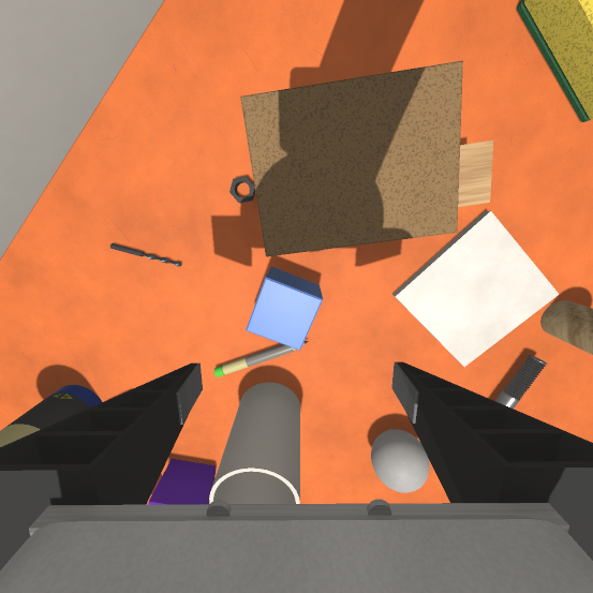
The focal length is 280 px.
Euclidean the box at (357, 159)–the pen at (253, 359): 8.0 in
the box at (357, 159) distance from viewpoint: 5.8 in
camera-to-block at (285, 308) distance: 8.7 in
distance the mug at (262, 449) to the nut at (235, 187): 8.4 in
the tile at (476, 290)/the mug at (262, 449) farther from lens: The tile
the ball at (400, 460) depth estimate: 10.4 in
